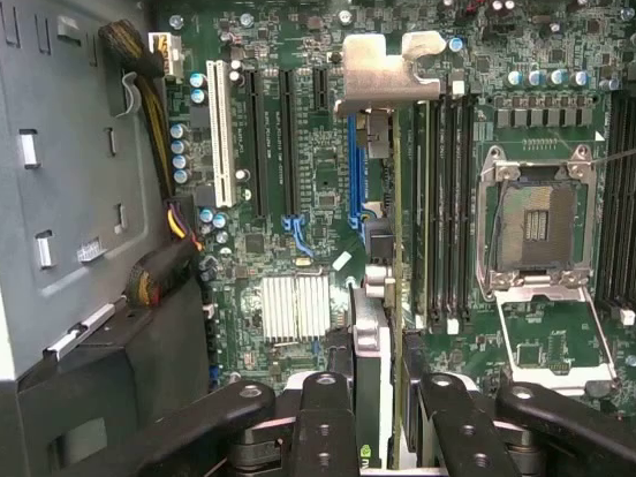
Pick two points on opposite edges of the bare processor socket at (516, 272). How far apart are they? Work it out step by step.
True span ≈ 7.6 cm
Edges: (476, 276), (589, 265)
Span in pixels = √((589 - 476)² + (276 - 265)²) = 114 px
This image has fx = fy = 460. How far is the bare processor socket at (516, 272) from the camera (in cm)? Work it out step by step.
Depth = focal length × true span / span in pixels = 460 × 7.6 / 114 = 30.7 cm
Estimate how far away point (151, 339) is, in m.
0.20
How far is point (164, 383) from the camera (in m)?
0.22
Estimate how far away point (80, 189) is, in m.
0.20
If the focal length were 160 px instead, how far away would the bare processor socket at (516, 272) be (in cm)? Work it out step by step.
Depth = focal length × true span / span in pixels = 160 × 7.6 / 114 = 10.7 cm
